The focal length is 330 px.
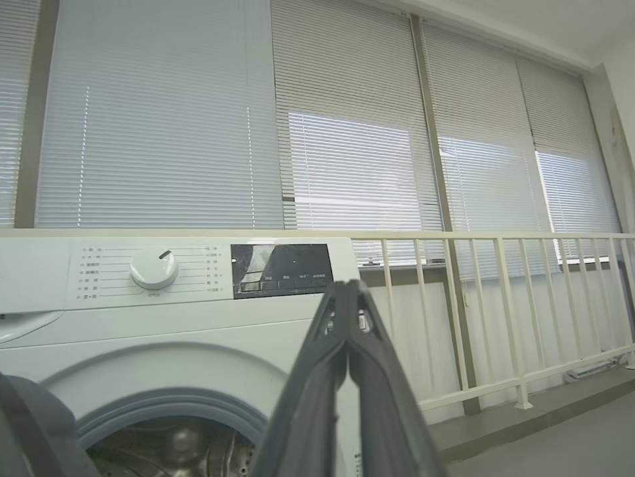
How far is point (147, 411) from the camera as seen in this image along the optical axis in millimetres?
399

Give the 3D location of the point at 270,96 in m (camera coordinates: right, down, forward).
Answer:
(-0.203, -0.612, 1.427)

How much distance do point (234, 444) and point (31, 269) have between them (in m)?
0.32

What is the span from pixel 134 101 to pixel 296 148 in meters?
0.61

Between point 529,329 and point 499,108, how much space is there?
130.3cm

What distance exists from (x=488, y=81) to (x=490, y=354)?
1.60 metres

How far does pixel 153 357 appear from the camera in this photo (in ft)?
1.35

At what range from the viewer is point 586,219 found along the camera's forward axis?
1.90 m

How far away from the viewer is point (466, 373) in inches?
57.88

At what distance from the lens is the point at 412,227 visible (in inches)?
59.42

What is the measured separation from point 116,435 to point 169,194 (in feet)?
3.08

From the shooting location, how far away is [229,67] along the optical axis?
1388 mm

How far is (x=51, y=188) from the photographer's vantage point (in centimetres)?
110.1

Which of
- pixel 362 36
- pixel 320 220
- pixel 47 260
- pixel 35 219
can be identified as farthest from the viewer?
pixel 362 36

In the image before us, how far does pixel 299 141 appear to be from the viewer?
1.43 meters

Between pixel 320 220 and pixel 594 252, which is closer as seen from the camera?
pixel 320 220

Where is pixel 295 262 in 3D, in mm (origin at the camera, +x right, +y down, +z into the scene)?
(-33, 37, 498)

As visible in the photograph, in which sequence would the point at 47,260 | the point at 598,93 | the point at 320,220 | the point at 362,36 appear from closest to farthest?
the point at 47,260, the point at 320,220, the point at 362,36, the point at 598,93

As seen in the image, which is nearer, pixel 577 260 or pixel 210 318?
pixel 210 318

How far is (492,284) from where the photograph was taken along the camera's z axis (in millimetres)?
1571

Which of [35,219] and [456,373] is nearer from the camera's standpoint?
[35,219]

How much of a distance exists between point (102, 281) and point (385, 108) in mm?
1516

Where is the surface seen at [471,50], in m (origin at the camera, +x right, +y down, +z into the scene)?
(0.957, -1.177, 1.906)
